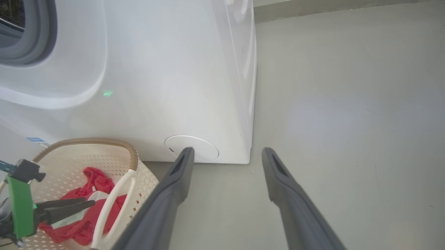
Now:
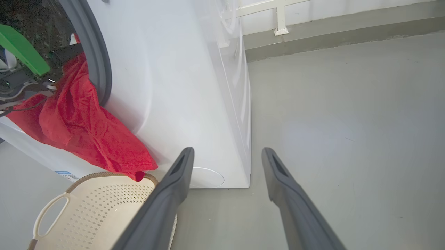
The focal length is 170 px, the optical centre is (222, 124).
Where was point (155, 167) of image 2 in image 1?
[132, 133]
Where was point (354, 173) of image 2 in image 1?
[378, 152]
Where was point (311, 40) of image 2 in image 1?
out of view
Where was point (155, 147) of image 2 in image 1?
[128, 106]
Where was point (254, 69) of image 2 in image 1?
[261, 31]
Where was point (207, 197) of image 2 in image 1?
[199, 172]
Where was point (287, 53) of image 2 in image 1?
[301, 15]
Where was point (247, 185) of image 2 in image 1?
[246, 161]
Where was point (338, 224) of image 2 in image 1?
[357, 212]
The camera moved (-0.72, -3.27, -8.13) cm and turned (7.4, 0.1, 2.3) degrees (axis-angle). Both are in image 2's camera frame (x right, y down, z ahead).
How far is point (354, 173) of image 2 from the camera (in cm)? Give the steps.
In image 1: (378, 152)
Lens distortion: too large to triangulate
Estimated depth ≈ 38.6 cm
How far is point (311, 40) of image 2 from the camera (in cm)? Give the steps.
In image 1: out of view, so can't triangulate
Estimated depth ≈ 80.1 cm
